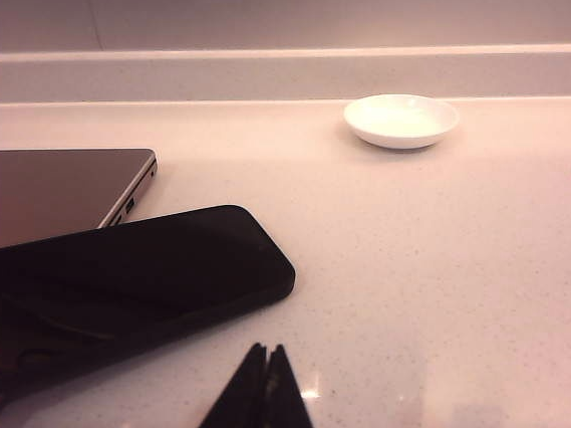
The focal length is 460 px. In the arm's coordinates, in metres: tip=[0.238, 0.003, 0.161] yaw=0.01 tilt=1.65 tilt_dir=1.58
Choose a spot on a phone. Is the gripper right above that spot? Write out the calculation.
Phone: pixel (127, 272)
Spot straight below the gripper: below the image
Error right in the image ≈ -0.087 m
Error up in the image ≈ 0.114 m
Image right, in the arm's axes = (cos(yaw), sin(yaw)) = (cos(0.01), sin(0.01)) = (1.000, 0.010)
Image up, in the arm's axes = (-sin(yaw), cos(yaw)) = (-0.010, 1.000)
Move = error right × image right + error up × image up = -0.087 × (1.000, 0.010) + 0.114 × (-0.010, 1.000) = (-0.088, 0.113) m
Target = tip + move = (0.238, 0.003) + (-0.088, 0.113) = (0.150, 0.116) m
Distance to move = √((-0.088)² + 0.113²) = 0.143 m
Lined up (within 0.02 m)? 0.143 ≥ 0.02, so no
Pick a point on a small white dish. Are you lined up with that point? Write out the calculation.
Small white dish: pixel (402, 121)
Spot straight below the gripper: below the image
Error right in the image ≈ 0.085 m
Error up in the image ≈ 0.349 m
Image right, in the arm's axes = (cos(yaw), sin(yaw)) = (cos(0.01), sin(0.01)) = (1.000, 0.010)
Image up, in the arm's axes = (-sin(yaw), cos(yaw)) = (-0.010, 1.000)
Move = error right × image right + error up × image up = 0.085 × (1.000, 0.010) + 0.349 × (-0.010, 1.000) = (0.082, 0.350) m
Target = tip + move = (0.238, 0.003) + (0.082, 0.350) = (0.320, 0.353) m
Distance to move = √(0.082² + 0.350²) = 0.359 m
Lined up (within 0.02 m)? 0.359 ≥ 0.02, so no
